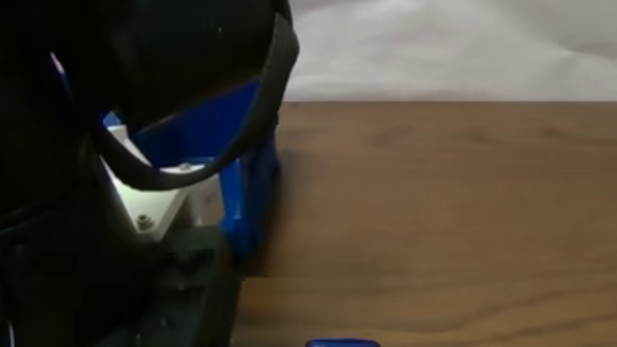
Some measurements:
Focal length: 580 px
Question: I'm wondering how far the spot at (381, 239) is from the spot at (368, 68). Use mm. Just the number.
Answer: 247

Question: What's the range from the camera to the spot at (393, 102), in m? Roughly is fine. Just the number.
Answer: 0.61

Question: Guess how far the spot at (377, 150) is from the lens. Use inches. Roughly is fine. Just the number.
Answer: 21

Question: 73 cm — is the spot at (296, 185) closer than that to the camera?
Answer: yep

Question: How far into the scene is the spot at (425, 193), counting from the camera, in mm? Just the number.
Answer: 455

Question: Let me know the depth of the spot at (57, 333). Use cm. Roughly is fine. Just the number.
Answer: 20

